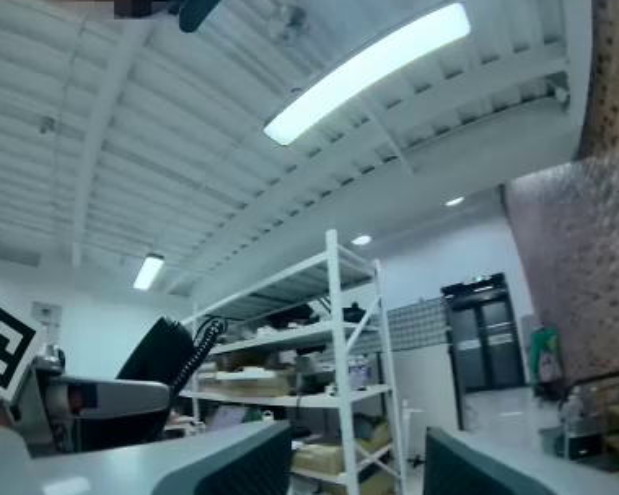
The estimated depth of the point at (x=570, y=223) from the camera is 959 mm.
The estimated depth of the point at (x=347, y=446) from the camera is 588 mm.
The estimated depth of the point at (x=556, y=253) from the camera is 1161 mm.
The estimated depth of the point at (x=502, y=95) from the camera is 1209 mm.
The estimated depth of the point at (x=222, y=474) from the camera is 46 mm.
